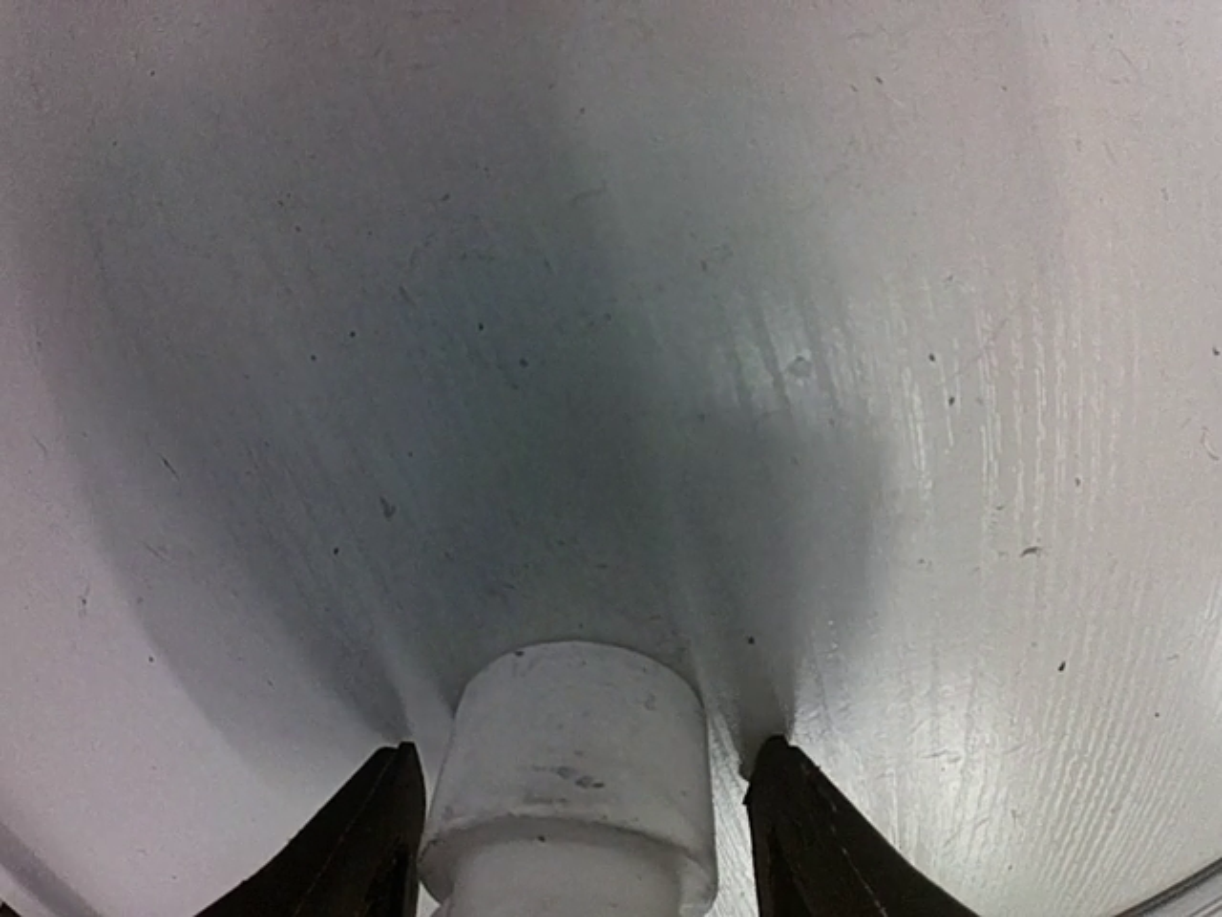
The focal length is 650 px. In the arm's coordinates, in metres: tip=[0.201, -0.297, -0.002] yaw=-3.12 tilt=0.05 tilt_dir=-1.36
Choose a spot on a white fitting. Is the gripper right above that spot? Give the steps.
White fitting: at (569, 810)
Where the gripper would land: (597, 760)
Offset right in the image ≈ -0.003 m
Offset up in the image ≈ 0.022 m (measured parallel to the ground, though from here the point appears below the landing spot)
Image right, in the arm's axes = (cos(yaw), sin(yaw)) = (cos(-3.12), sin(-3.12)) = (-1.000, -0.022)
Image up, in the arm's axes = (-sin(yaw), cos(yaw)) = (0.022, -1.000)
Move = offset right * image right + offset up * image up = -0.003 * (-1.000, -0.022) + 0.022 * (0.022, -1.000) = (0.003, -0.022) m
New position = tip + move = (0.201, -0.297) + (0.003, -0.022) = (0.204, -0.319) m
Distance to move = sqrt(0.003^2 + (-0.022)^2) = 0.022 m
Lined up (within 0.02 m)? 0.022 >= 0.02, so no
